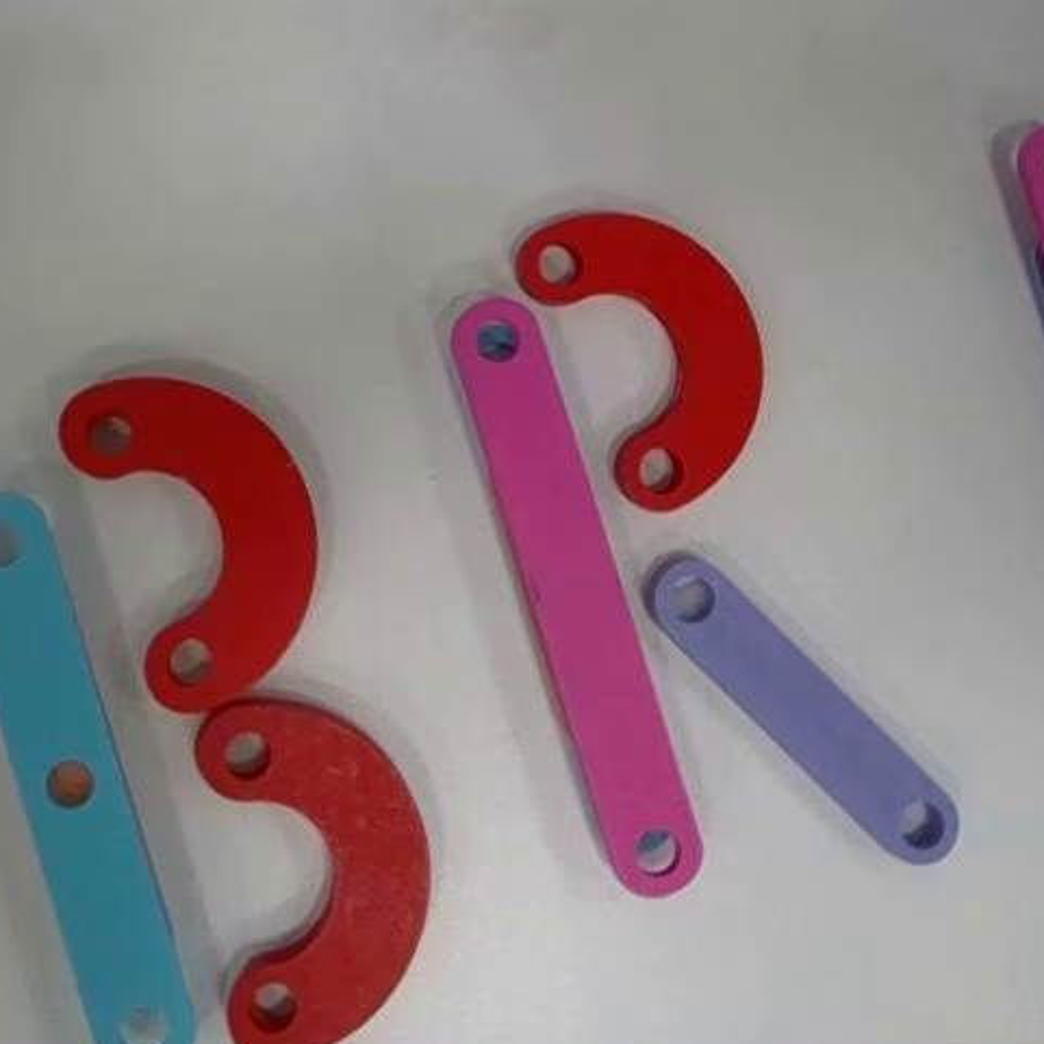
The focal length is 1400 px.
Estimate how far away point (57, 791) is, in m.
0.282
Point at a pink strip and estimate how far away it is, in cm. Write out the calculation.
Location: (584, 624)
Opposite edges: (484, 300), (667, 893)
Span in the image = √((667 − 484)² + (893 − 300)²) = 621 px
Actual span ≈ 13.2 cm
Depth = focal length × actual span ÷ span in the image = 1400 × 13.2 ÷ 621 = 29.8 cm
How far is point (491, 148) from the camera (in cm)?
32.1
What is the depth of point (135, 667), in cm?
29.5
